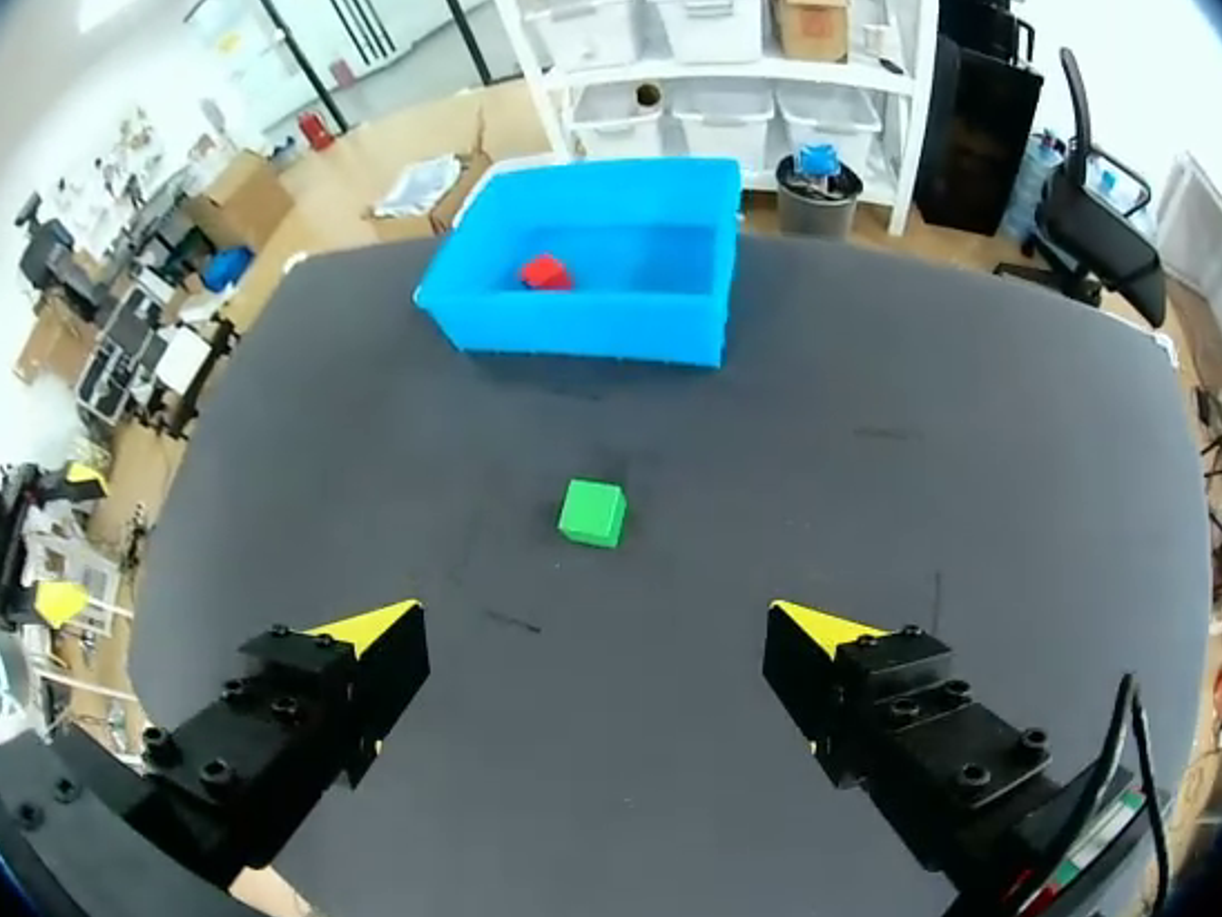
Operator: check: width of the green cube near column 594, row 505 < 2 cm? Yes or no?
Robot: No
